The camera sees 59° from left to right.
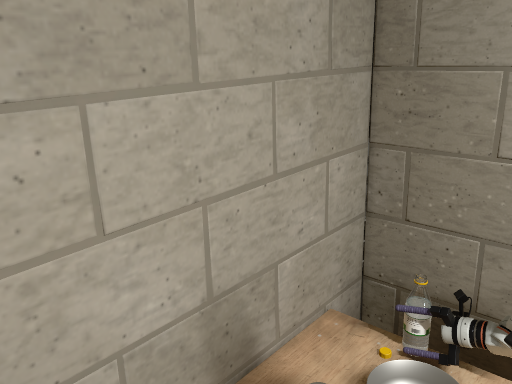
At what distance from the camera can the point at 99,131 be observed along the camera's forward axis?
70.0 centimetres

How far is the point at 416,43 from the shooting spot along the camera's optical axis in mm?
1211

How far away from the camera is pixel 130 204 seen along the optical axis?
2.517 ft

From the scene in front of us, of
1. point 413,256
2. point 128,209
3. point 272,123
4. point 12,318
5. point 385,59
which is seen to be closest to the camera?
point 12,318

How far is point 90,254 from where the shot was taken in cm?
72.9

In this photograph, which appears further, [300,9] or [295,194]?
[295,194]

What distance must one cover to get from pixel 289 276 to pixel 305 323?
7.74 inches

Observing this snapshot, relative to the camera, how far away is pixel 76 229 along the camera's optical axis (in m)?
0.702

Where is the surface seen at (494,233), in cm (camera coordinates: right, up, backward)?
(63.3, -11.0, -119.7)

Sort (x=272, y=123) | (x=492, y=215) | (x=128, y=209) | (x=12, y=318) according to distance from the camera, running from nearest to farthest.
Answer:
1. (x=12, y=318)
2. (x=128, y=209)
3. (x=272, y=123)
4. (x=492, y=215)

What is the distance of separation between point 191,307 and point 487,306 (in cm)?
84.9

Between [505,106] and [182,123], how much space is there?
0.803 meters

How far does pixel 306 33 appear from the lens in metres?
1.048

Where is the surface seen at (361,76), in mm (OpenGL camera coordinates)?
(297, 325, -1272)

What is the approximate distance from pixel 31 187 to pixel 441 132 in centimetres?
102.0

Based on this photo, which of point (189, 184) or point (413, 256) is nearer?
point (189, 184)

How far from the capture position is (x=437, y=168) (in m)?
1.256

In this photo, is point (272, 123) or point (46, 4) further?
point (272, 123)

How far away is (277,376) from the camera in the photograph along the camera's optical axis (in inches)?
43.13

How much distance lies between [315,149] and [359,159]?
0.245 meters

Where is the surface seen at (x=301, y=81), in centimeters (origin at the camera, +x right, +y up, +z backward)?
(10.7, 26.1, -106.6)

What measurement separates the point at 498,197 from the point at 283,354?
690 millimetres

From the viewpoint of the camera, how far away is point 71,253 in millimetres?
704
